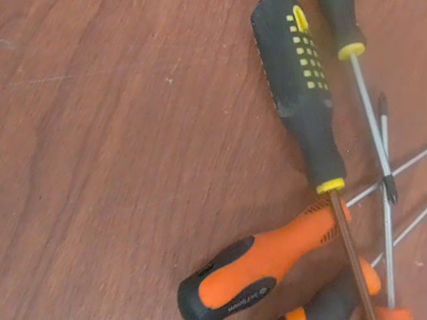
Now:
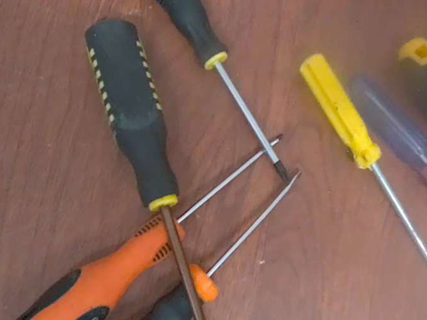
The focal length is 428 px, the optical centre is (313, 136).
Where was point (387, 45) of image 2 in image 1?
out of view
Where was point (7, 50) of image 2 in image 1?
[196, 15]
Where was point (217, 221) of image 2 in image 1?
[379, 214]
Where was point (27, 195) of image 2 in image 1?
[203, 158]
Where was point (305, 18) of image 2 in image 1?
out of view
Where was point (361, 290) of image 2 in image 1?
out of view
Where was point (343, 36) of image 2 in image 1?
out of view
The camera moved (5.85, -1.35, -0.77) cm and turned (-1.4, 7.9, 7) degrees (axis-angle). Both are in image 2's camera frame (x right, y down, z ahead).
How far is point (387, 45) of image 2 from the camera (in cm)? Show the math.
Same point in image 1: out of view, so can't triangulate
Depth by eye ~ 28.2 cm
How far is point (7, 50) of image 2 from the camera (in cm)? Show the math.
Same point in image 1: (196, 15)
Lens distortion: small, but non-square pixels can throw off triangulation
Depth by eye ~ 22.1 cm
